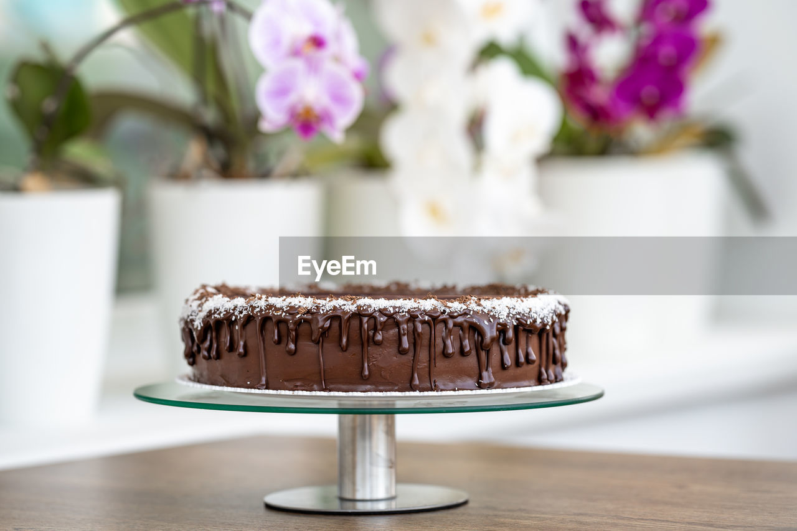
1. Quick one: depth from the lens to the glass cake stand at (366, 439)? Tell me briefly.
103.9 centimeters, roughly.
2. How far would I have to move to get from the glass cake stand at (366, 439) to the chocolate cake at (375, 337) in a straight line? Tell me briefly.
Approximately 8.9 centimeters.
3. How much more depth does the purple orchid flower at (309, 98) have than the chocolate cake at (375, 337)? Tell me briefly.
Looks like 21.3 centimeters.
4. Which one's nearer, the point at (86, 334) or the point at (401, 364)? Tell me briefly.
The point at (401, 364).
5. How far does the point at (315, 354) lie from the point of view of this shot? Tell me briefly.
The depth is 98.8 centimeters.
